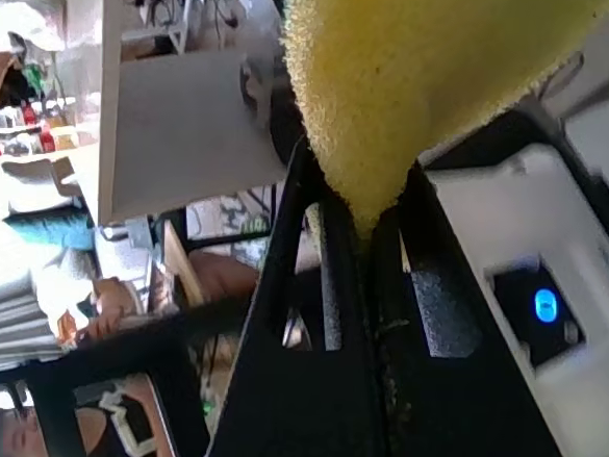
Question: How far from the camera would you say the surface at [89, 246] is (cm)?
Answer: 390.2 cm.

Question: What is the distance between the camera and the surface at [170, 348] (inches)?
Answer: 9.6 in.

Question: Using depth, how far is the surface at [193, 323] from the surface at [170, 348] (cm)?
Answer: 1.2 cm.

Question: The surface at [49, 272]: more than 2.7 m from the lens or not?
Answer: Yep.

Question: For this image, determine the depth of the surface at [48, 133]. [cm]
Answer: 174.9 cm.

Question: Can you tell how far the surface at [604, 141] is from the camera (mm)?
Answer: 1115 mm.

